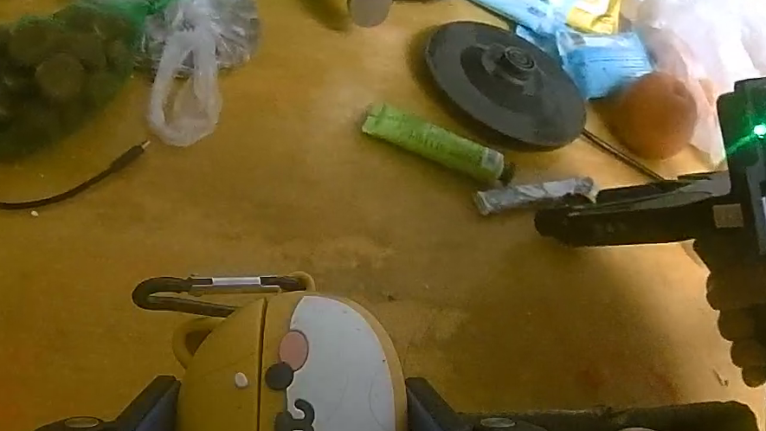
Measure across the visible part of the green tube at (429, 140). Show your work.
Physical size ~ 11.4 cm
Opposite edges: (366, 114), (512, 175)
Size in the image = sqrt((512 - 366)**2 + (175 - 114)**2) = 158 px
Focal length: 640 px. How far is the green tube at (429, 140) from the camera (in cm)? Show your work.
Depth = focal length * physical size / size in the image = 640 * 11.4 / 158 = 46.2 cm
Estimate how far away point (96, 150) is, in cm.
39.3
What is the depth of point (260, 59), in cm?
47.4
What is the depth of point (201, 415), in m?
0.127
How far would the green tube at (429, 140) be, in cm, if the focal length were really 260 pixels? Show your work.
Depth = focal length * physical size / size in the image = 260 * 11.4 / 158 = 18.8 cm
